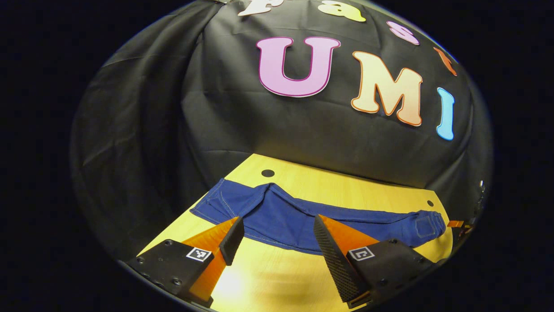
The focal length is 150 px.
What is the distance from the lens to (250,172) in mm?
605

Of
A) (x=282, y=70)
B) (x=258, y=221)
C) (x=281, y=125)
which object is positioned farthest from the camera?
(x=281, y=125)

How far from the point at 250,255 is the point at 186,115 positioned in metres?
0.790

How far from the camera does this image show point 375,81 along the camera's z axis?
0.352 metres

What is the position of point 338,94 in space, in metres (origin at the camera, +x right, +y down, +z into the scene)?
(0.214, -0.246, 0.426)

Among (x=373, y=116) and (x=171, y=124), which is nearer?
(x=373, y=116)

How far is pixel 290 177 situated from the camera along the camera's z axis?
22.80 inches

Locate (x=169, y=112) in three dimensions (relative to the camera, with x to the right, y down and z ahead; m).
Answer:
(-0.541, -0.252, 0.546)

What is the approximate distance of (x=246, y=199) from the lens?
1.357 feet

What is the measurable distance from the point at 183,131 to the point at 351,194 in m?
0.900

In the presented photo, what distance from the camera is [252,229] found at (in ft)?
1.066

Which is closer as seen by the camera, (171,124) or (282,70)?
(282,70)

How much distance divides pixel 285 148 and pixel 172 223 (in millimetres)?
545

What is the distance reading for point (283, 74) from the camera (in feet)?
1.467

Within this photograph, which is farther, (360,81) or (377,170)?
(377,170)

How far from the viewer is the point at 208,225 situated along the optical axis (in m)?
0.321

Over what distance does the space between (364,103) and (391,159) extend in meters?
0.292

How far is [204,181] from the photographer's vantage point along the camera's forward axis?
84.8 centimetres

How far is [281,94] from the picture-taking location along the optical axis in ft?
1.623

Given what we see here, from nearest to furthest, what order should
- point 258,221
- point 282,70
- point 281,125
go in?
point 258,221 → point 282,70 → point 281,125

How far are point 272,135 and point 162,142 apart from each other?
1.819ft

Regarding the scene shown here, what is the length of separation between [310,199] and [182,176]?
723 millimetres

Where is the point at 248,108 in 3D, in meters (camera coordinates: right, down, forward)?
(-0.123, -0.229, 0.576)
